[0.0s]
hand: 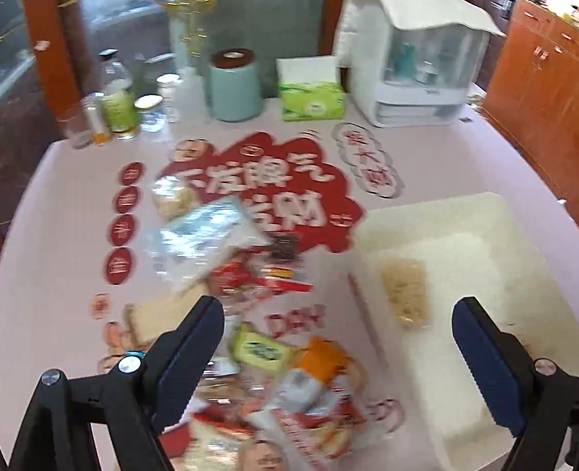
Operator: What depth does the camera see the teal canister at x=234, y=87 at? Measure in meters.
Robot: 0.563 metres
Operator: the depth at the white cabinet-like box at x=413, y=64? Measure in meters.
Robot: 0.514 metres
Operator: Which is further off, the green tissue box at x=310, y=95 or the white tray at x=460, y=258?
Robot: The green tissue box
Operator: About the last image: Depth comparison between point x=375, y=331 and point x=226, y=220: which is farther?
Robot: Point x=226, y=220
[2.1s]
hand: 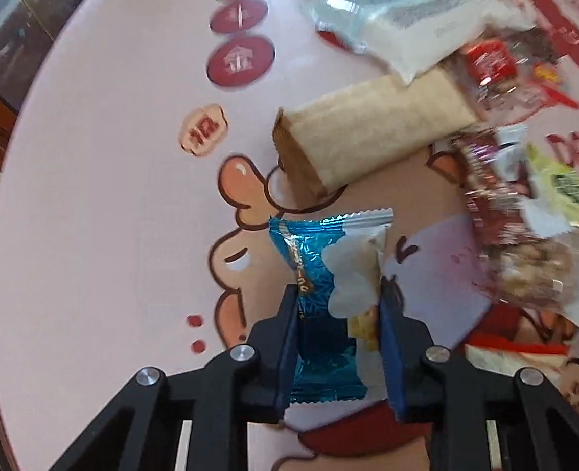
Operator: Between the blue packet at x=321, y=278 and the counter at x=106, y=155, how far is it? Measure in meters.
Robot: 0.199 metres
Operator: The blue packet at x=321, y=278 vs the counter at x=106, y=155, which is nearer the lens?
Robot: The blue packet
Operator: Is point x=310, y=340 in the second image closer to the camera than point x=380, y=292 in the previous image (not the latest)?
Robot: Yes
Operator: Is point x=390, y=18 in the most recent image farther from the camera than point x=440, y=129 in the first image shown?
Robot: No
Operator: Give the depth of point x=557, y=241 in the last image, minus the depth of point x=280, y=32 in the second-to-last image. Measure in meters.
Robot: -0.488 metres
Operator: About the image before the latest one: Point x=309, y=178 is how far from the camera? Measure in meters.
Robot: 0.527 metres
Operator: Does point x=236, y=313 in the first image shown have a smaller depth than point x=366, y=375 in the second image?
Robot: No
